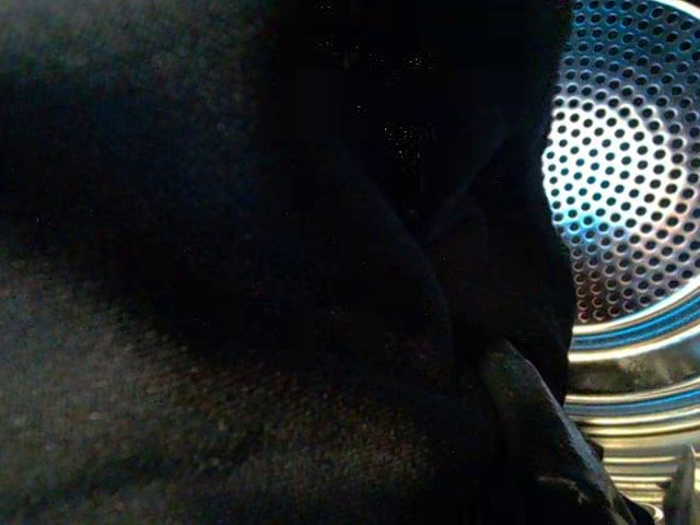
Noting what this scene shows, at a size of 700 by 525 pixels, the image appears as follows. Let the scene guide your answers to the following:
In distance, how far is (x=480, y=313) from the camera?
0.098m

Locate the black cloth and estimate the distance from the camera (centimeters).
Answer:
(219,273), 5.8 centimeters

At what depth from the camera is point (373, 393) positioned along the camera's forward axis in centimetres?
6.1

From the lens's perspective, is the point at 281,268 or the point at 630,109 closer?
the point at 281,268

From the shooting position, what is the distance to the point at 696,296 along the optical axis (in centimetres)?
38.2

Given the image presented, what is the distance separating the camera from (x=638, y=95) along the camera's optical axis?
15.52 inches

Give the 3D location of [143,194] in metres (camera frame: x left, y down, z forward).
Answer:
(0.026, -0.008, 0.056)

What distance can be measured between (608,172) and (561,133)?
57 mm

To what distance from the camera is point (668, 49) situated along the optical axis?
37.3 centimetres

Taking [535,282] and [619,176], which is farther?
[619,176]

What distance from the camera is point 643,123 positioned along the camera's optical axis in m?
0.394

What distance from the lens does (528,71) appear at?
0.079m

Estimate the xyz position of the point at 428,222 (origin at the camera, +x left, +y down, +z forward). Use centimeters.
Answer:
(-1.5, -0.7, 8.4)

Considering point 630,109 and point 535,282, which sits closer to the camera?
point 535,282

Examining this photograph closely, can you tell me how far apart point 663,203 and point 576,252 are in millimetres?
83

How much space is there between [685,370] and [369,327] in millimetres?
426

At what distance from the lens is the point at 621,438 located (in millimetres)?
383
